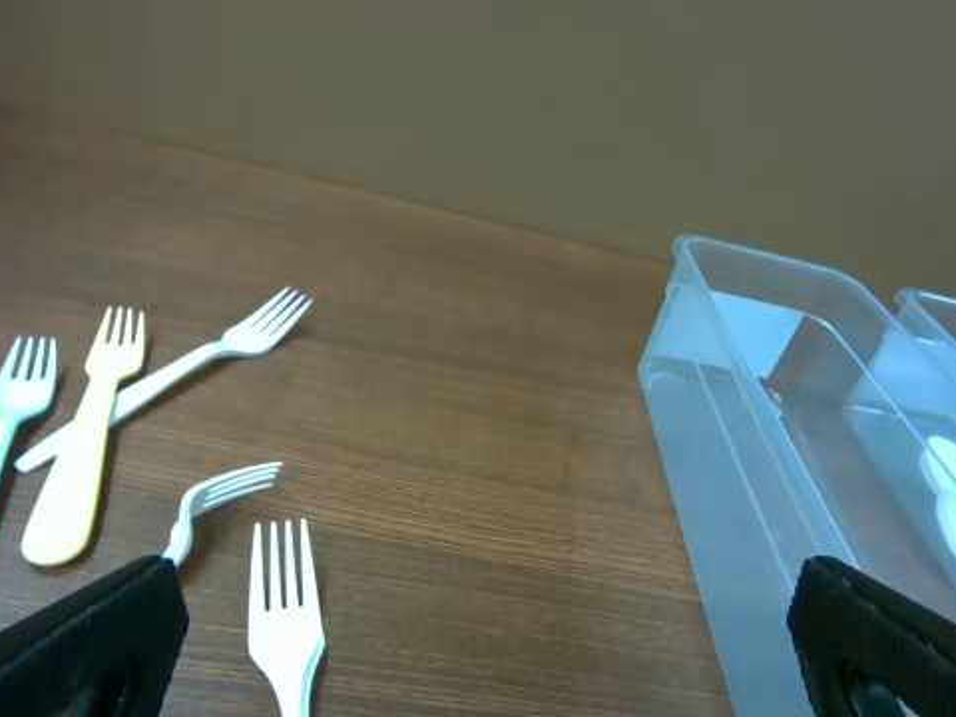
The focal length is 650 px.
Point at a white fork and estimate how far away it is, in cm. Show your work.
Location: (285, 628)
Endpoints: (249, 617), (319, 617)
Span in pixels = 319 - 249 = 70 px
True span ~ 2.6 cm
Distance from the camera = focal length * true span / span in pixels = 650 * 2.6 / 70 = 24.1 cm
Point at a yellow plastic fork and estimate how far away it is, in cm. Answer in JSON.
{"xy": [60, 526], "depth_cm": 24.9}
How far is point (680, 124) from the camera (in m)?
0.554
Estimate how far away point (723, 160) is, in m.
0.569
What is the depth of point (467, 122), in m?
0.560
